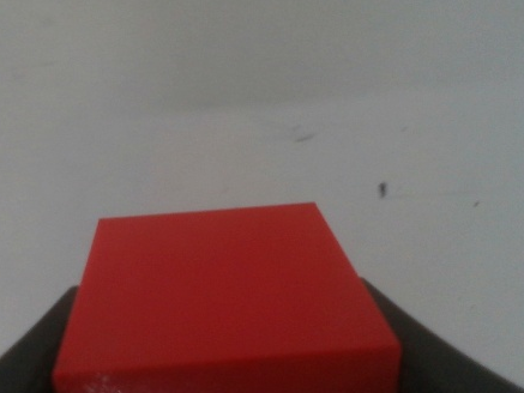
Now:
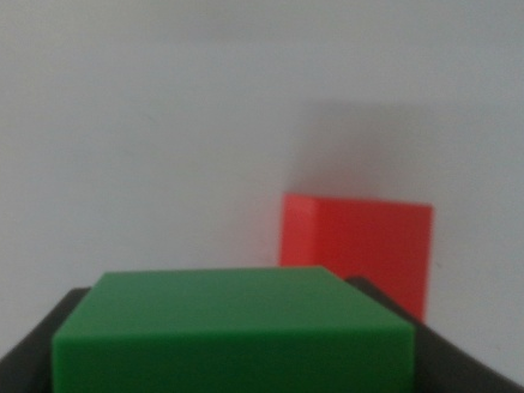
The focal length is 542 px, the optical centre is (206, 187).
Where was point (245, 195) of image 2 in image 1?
[207, 123]
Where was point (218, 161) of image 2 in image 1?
[166, 76]
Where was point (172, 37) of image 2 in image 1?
out of view
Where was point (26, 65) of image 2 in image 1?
out of view
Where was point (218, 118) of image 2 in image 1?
[160, 10]
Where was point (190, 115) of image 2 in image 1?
[117, 10]
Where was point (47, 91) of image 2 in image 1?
out of view
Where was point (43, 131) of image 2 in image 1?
out of view
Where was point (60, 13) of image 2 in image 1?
out of view
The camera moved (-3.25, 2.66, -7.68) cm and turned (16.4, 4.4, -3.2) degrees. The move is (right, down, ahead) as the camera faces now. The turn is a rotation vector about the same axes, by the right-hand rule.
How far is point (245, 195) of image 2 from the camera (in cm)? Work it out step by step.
Same point in image 1: (207, 123)
Lens distortion: small
Without the rotation = (207, 123) rotated by (-16.4, -4.4, 3.2) degrees = (164, 278)
Disparity in y = 278 - 195 = 83 px
Pixels from centre = 278 - 187 = 91 px
Depth = (focal length * move down - pixels from centre * move ahead) / disparity = (542 * 2.66 - 91 * (-7.68)) / 83 = (1441.72 - (-698.88)) / 83 = 2140.6 / 83 = 25.8 cm
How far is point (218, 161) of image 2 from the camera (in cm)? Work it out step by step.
Same point in image 1: (166, 76)
Lens distortion: small
Without the rotation = (166, 76) rotated by (-16.4, -4.4, 3.2) degrees = (127, 229)
Disparity in x = 127 - 218 = -91 px
Pixels from centre = 127 - 206 = -79 px
Depth = (focal length * move right - pixels from centre * move ahead) / disparity = (542 * (-3.25) - (-79) * (-7.68)) / (-91) = (-1761.5 - 606.72) / (-91) = -2368.22 / (-91) = 26.0 cm
